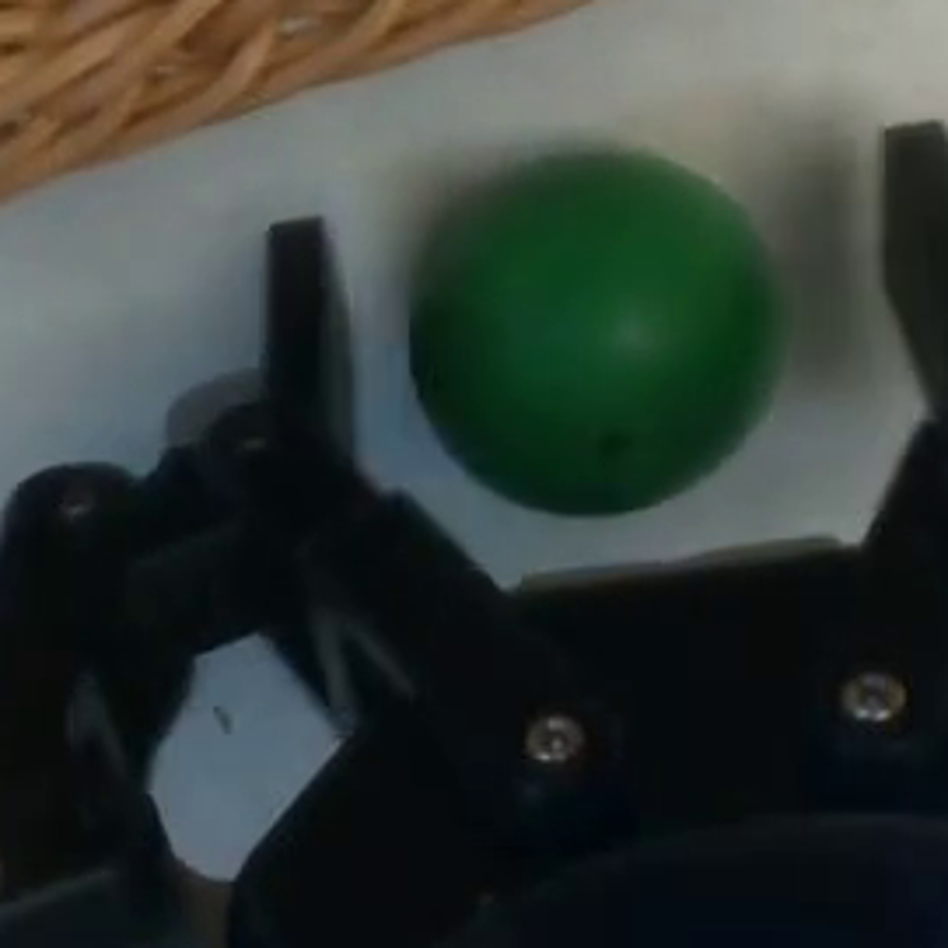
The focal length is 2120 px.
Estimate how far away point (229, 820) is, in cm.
32.5
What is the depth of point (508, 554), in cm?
29.7
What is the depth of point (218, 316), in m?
0.28
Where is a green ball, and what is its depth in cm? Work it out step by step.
Position in the image: (599, 327)
Endpoints: (414, 332), (781, 332)
Span in the image = 781 - 414 = 367 px
Real span ≈ 4.2 cm
Depth = focal length * real span / span in the image = 2120 * 4.2 / 367 = 24.3 cm
